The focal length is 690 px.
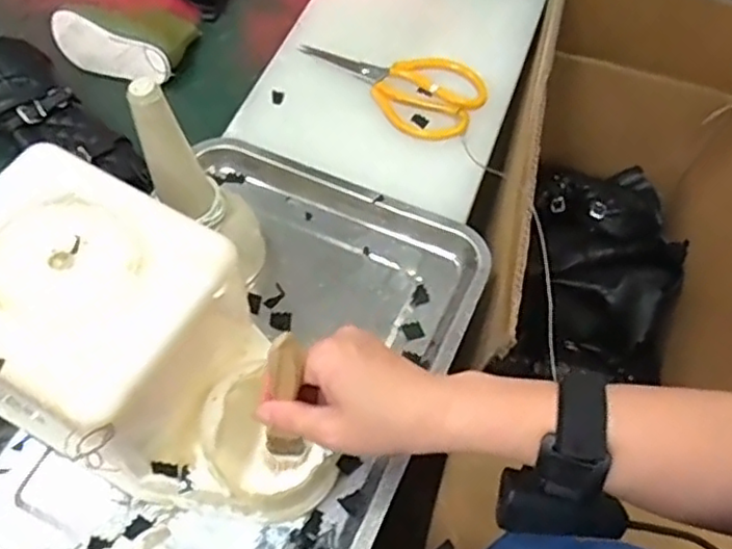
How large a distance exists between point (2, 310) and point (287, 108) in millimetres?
382

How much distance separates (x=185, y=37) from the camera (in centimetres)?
76.7

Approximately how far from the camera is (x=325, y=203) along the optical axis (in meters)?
0.61

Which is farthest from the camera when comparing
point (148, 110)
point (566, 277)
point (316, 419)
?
point (566, 277)

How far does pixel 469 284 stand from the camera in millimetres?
568

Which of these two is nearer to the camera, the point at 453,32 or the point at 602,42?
the point at 453,32

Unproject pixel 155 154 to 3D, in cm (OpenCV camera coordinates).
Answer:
(-14.1, -8.0, 46.8)

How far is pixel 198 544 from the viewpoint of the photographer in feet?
1.55

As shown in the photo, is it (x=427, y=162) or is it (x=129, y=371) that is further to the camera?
(x=427, y=162)

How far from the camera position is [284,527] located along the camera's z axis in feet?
1.56

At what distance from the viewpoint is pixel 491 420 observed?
36.4 cm

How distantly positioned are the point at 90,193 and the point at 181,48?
401mm

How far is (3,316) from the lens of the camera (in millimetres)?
366

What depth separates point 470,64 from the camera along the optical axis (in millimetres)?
703

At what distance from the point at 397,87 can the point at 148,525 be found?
449mm

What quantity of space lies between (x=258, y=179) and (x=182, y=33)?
25.2 cm

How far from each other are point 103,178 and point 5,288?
8.4cm

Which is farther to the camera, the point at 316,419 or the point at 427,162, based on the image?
the point at 427,162

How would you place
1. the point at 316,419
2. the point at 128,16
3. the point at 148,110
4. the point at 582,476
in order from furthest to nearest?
the point at 128,16 > the point at 148,110 > the point at 316,419 > the point at 582,476

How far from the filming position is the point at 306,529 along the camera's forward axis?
1.567 feet

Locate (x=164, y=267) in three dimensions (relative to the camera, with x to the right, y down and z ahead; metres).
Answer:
(-0.112, -0.004, 0.389)

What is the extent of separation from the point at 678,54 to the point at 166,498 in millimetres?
759

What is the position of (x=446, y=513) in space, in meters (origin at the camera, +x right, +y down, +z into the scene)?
(0.076, 0.225, 0.648)
